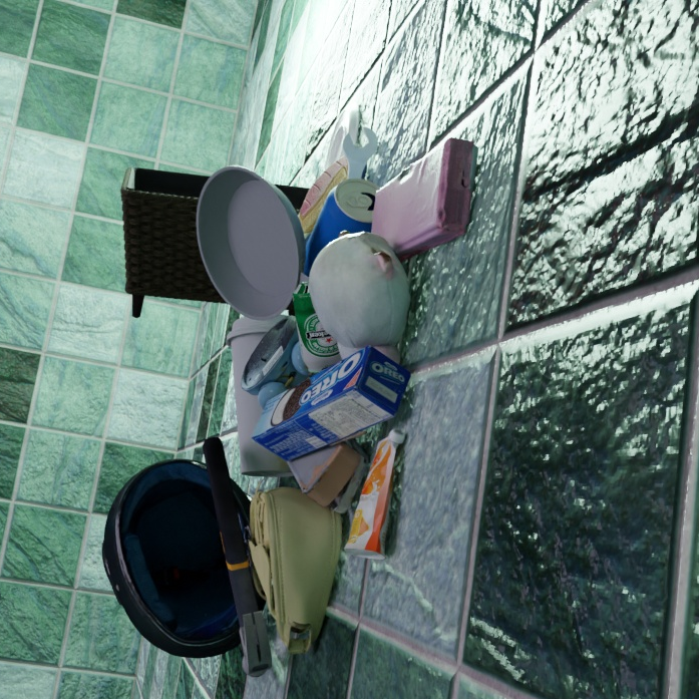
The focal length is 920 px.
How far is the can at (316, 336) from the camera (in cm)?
105.3
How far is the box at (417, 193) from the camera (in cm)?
94.7
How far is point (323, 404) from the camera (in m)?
0.96
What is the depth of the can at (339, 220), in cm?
114.2
